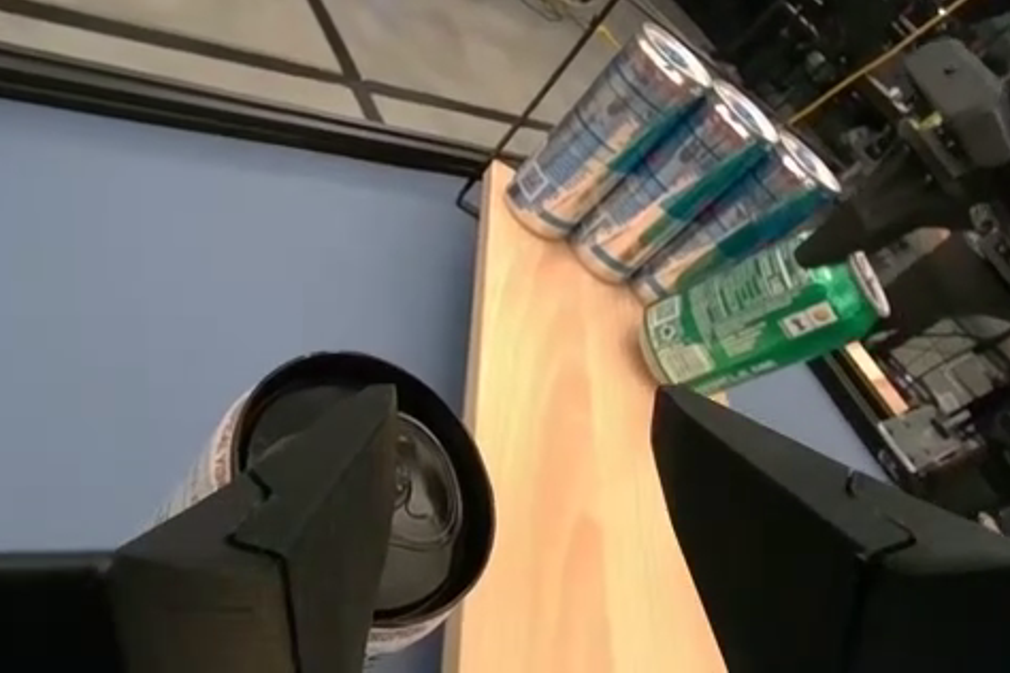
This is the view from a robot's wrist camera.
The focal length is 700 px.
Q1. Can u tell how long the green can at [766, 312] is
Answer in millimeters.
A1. 130 mm

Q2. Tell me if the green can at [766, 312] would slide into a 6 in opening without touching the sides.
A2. yes

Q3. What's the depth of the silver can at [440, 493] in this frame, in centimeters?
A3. 13.3 cm

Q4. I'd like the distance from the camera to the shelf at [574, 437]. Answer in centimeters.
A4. 35.7 cm

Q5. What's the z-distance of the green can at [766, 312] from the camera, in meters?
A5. 0.362 m

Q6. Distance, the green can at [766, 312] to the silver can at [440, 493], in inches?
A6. 11.2 in

